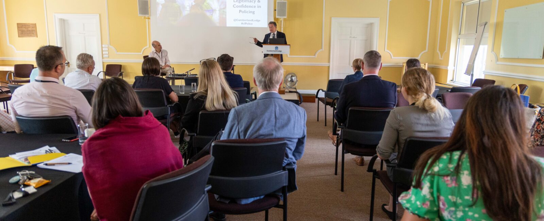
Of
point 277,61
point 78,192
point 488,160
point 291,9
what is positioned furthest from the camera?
point 291,9

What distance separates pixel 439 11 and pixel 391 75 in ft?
6.21

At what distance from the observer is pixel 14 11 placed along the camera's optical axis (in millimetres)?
8578

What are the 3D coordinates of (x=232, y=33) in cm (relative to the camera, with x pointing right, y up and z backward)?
(-100, 194, -848)

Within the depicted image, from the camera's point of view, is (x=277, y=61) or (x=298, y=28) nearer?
(x=277, y=61)

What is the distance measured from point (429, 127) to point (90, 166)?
1.93m

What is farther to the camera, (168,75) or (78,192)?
(168,75)

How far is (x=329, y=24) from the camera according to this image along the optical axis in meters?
8.43

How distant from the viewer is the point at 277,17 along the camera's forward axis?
8266 mm

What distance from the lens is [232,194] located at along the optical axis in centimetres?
181

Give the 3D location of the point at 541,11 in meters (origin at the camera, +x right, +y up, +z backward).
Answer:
(4.08, 1.50, -5.07)

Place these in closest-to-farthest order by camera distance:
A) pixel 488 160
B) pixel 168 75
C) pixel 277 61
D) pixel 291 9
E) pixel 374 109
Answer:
pixel 488 160
pixel 277 61
pixel 374 109
pixel 168 75
pixel 291 9

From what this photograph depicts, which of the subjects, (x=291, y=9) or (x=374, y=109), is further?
(x=291, y=9)

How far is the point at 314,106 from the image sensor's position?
25.0ft

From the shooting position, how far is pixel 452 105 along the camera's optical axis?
340cm

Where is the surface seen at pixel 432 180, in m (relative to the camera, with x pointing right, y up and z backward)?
(0.50, -0.22, -1.05)

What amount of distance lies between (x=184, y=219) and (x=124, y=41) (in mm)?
8251

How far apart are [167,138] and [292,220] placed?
1409mm

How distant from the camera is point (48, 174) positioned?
1.55 m

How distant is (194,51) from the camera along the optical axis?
8602 millimetres

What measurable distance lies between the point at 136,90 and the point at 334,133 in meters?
2.23

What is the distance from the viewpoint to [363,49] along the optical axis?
8.65 m

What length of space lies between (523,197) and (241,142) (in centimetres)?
113
